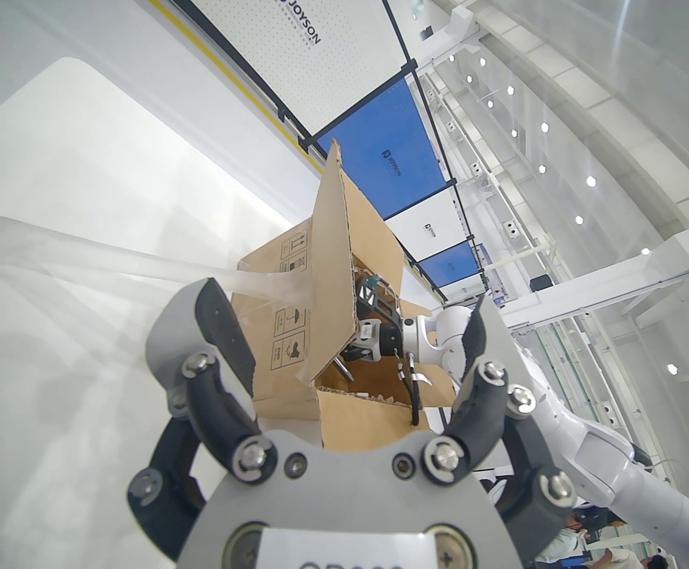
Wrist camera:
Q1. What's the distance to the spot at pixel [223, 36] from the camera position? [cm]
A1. 163.8 centimeters.

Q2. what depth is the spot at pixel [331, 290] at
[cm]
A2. 21.7 centimeters.

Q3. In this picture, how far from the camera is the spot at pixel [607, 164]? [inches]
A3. 220.3 inches.

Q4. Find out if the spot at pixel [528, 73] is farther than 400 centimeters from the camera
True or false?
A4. True.

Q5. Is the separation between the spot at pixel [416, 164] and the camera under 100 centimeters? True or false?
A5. False.

